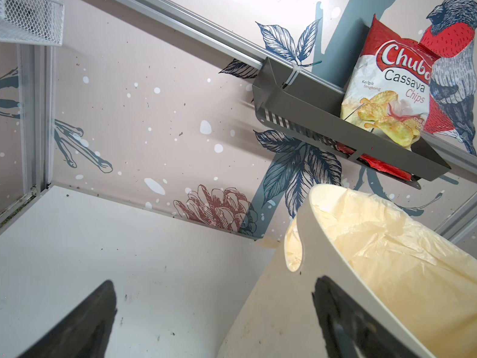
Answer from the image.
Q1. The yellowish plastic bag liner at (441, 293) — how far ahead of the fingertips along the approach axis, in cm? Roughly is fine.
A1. 10 centimeters more.

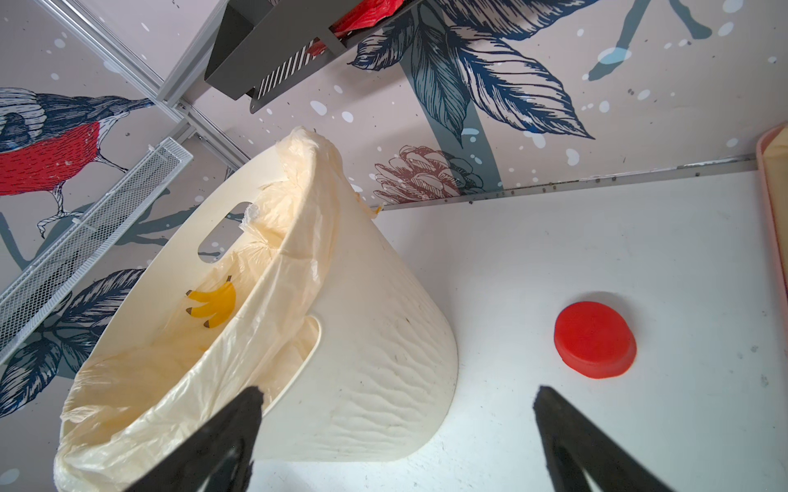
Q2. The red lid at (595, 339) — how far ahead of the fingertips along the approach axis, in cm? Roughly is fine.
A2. 15 centimeters more.

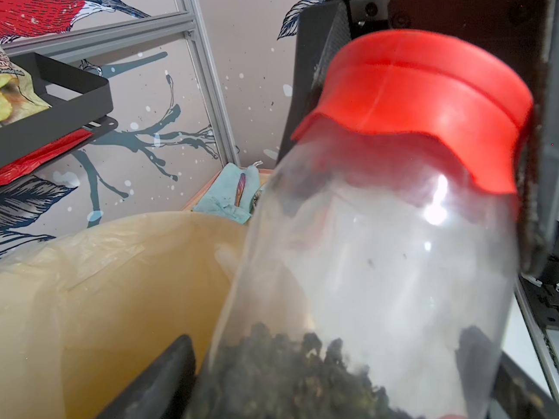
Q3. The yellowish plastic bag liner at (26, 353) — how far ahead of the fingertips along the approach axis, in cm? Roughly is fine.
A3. 9 centimeters more.

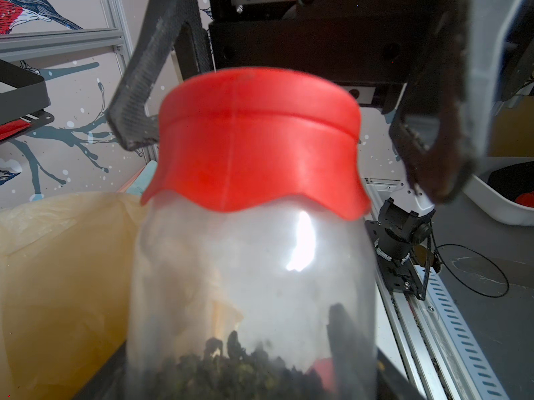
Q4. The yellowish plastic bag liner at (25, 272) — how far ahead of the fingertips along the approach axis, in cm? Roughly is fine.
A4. 11 centimeters more.

